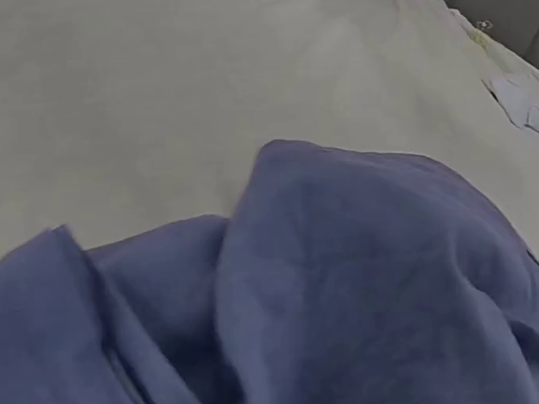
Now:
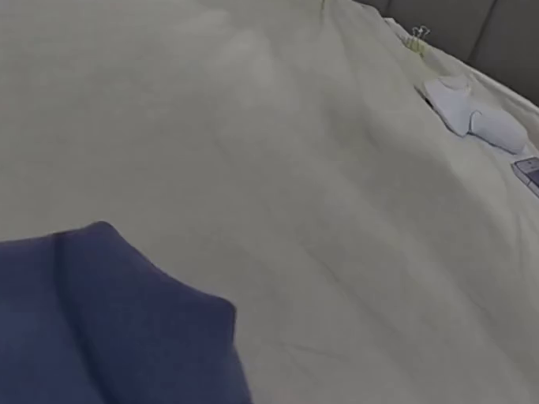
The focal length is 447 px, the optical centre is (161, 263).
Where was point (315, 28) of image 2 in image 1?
[392, 16]
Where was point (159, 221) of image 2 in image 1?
hidden
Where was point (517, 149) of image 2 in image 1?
out of view
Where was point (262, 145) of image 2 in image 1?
[372, 129]
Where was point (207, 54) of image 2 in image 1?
[312, 39]
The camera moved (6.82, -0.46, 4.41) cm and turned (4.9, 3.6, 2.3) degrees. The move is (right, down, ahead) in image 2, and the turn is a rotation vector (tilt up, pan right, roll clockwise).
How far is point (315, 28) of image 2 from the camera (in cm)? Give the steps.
Same point in image 1: (392, 16)
Lens distortion: too large to triangulate
Estimated depth ≈ 45.3 cm
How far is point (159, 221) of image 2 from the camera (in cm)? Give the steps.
Same point in image 1: hidden, so can't triangulate
Estimated depth ≈ 20.3 cm
